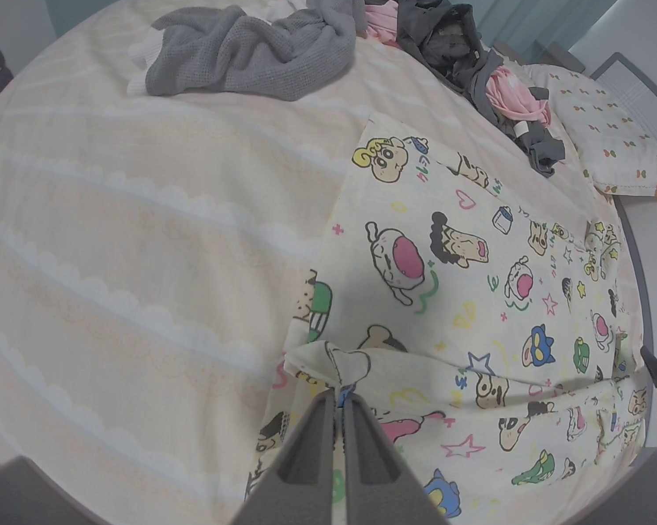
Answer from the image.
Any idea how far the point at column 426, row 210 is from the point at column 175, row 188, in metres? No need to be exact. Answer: Approx. 0.19 metres.
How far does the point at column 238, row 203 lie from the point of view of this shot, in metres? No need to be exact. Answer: Approx. 0.14 metres.
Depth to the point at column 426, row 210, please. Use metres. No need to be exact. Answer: Approx. 0.17 metres.
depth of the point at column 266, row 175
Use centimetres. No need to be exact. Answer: Approx. 15 centimetres.
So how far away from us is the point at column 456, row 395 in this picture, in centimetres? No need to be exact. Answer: Approx. 12 centimetres.
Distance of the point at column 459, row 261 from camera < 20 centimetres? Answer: Yes.
